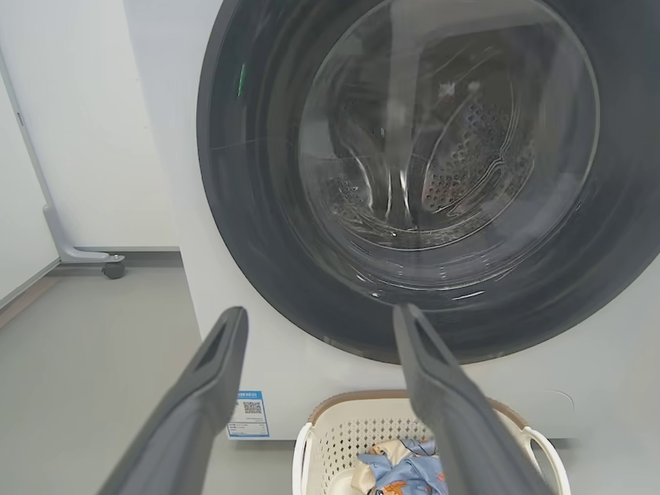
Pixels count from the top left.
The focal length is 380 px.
Next: the basket at pixel (x=343, y=433) or the door at pixel (x=251, y=212), which is closer to the camera?
(a) the basket
(b) the door
(b) the door
Next: the spot at pixel (x=296, y=310) or the spot at pixel (x=465, y=395), which is closer to the camera?
(a) the spot at pixel (x=465, y=395)
(b) the spot at pixel (x=296, y=310)
(a) the spot at pixel (x=465, y=395)
Next: the spot at pixel (x=450, y=188) or the spot at pixel (x=620, y=64), which is closer to the camera?
(a) the spot at pixel (x=450, y=188)
(b) the spot at pixel (x=620, y=64)
(b) the spot at pixel (x=620, y=64)
Next: the spot at pixel (x=232, y=84) or the spot at pixel (x=9, y=217), which is closer to the camera?
(a) the spot at pixel (x=9, y=217)
(b) the spot at pixel (x=232, y=84)
(b) the spot at pixel (x=232, y=84)
How far away does the spot at pixel (x=628, y=253) sit from the point where this was shot?
(a) 19.3 cm
(b) 40.2 cm
(b) 40.2 cm
How far would I have to move to get from the basket at pixel (x=343, y=433) to the door at pixel (x=251, y=212) in a straight line?
(a) 59.1 cm
(b) 34.6 cm
(b) 34.6 cm
Could you tell me how far apart the spot at pixel (x=465, y=395) and the spot at pixel (x=9, y=217) really are?
(a) 113.7 cm
(b) 51.9 cm
(a) 113.7 cm
